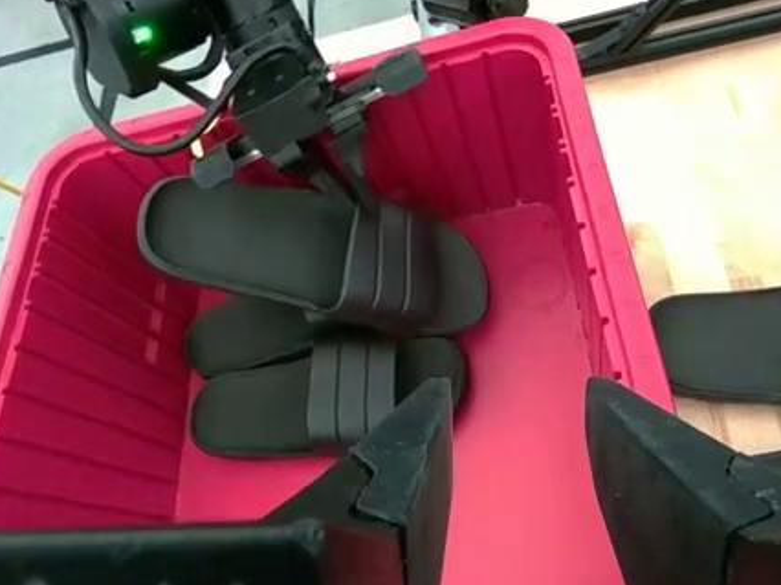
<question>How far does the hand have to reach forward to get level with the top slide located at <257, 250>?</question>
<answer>approximately 32.4cm</answer>
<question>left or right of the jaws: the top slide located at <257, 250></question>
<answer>left</answer>
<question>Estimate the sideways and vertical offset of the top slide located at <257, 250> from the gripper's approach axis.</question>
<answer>16.4cm left, then 6.3cm down</answer>
